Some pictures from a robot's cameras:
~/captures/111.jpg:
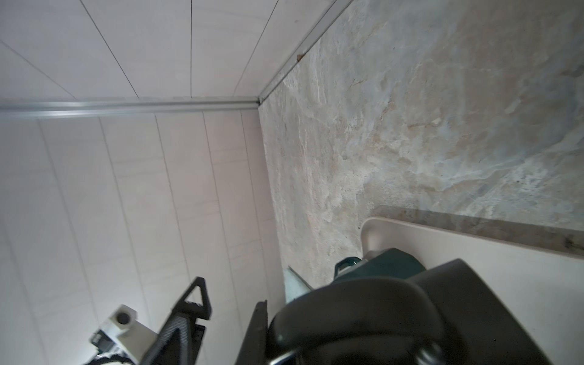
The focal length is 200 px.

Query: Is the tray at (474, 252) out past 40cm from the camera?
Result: no
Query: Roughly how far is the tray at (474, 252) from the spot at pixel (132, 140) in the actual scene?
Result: approximately 74.6cm
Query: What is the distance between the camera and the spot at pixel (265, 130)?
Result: approximately 62.4cm
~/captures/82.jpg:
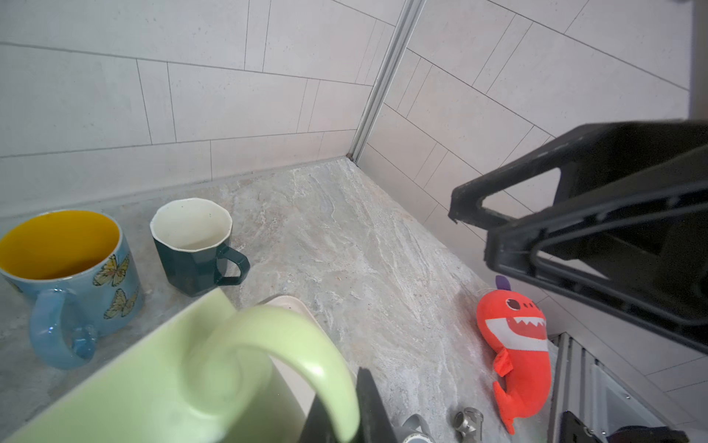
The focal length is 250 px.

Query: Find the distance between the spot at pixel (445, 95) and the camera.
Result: approximately 62.3cm
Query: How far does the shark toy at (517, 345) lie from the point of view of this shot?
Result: approximately 42.5cm
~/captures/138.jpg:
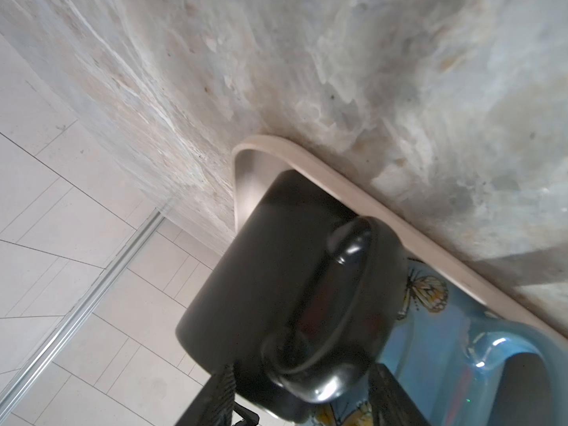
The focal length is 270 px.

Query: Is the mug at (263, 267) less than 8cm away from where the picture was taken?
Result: no
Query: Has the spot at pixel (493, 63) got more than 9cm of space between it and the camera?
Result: no
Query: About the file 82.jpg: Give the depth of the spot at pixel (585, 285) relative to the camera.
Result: approximately 9.7cm
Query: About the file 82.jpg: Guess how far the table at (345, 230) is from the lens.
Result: approximately 56.2cm
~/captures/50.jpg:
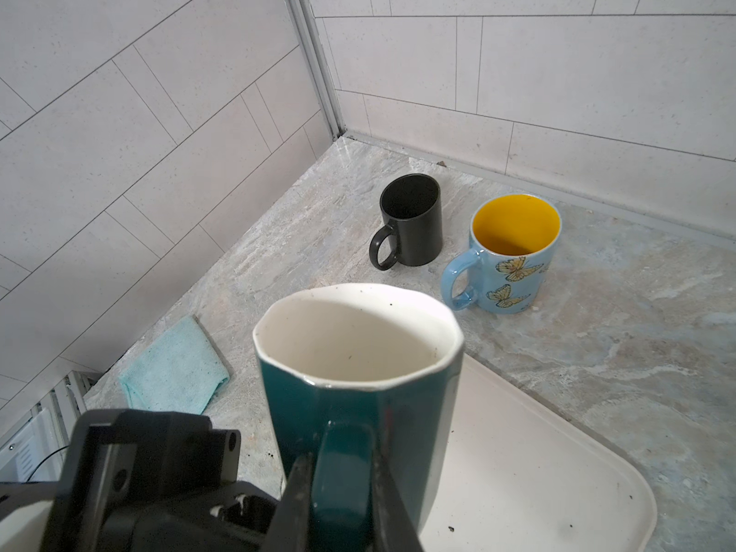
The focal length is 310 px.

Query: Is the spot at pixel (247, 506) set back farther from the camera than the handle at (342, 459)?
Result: yes
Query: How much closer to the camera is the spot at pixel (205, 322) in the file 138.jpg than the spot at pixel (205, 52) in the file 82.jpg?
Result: 27.0cm
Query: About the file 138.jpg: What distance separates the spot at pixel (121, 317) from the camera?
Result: approximately 74.1cm
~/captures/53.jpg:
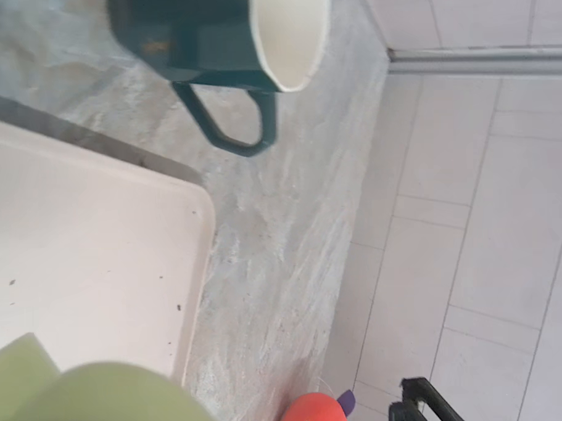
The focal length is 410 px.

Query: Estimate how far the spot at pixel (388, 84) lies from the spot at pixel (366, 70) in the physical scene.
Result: approximately 17.8cm
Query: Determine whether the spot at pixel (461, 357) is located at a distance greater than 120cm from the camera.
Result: no
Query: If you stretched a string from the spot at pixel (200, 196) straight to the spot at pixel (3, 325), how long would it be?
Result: approximately 17.0cm
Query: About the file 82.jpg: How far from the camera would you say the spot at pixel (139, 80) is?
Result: approximately 35.9cm
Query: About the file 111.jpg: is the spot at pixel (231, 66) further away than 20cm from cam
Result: yes
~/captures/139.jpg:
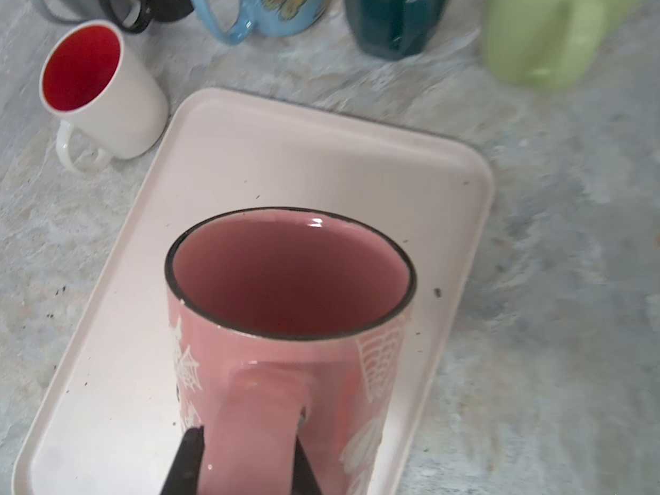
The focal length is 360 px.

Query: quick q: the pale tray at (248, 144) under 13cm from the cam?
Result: no
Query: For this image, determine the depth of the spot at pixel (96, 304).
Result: approximately 28.2cm
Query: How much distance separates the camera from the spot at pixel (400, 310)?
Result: approximately 11.0cm
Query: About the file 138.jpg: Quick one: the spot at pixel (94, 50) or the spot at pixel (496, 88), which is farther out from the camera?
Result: the spot at pixel (94, 50)
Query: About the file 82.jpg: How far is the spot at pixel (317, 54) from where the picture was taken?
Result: approximately 52.8cm
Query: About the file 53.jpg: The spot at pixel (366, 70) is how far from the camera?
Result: approximately 65.9cm
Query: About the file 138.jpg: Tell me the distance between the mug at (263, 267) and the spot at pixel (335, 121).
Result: approximately 6.9cm
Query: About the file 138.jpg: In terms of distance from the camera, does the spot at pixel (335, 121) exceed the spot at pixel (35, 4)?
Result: no
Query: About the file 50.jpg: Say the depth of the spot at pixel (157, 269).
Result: approximately 58.0cm
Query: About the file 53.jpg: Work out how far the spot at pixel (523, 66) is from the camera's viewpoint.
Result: approximately 71.5cm
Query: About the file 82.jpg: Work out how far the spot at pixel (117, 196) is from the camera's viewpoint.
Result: approximately 43.2cm
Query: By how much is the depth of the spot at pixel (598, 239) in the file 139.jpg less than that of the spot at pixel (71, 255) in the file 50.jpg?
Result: 19.2cm
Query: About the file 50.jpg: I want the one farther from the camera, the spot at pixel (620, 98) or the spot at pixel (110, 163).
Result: the spot at pixel (110, 163)
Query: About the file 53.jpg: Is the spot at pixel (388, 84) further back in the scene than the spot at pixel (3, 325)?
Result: yes
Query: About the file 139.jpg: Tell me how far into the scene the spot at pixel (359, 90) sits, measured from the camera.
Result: approximately 32.0cm
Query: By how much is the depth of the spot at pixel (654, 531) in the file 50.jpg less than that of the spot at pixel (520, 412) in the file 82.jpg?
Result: 11.4cm
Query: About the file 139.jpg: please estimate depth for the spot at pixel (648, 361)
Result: approximately 26.1cm
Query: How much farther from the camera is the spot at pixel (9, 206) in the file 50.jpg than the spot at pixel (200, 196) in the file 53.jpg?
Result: 6.0cm
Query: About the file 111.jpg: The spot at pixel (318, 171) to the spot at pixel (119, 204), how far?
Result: approximately 56.3cm
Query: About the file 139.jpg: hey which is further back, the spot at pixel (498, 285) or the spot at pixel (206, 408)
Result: the spot at pixel (498, 285)
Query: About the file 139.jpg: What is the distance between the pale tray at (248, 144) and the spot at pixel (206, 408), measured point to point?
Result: approximately 25.2cm
